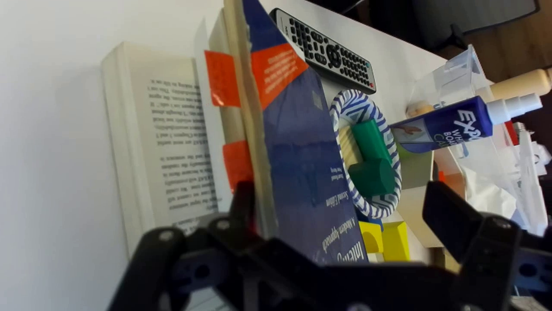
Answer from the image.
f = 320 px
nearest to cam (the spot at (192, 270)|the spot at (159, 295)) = the spot at (159, 295)
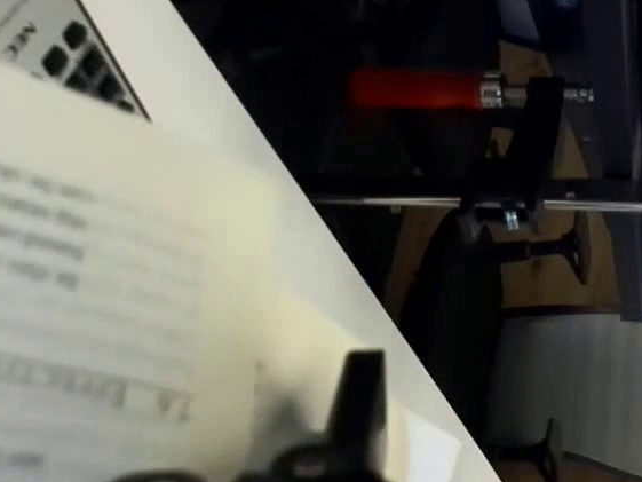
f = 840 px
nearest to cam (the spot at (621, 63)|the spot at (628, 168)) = the spot at (621, 63)
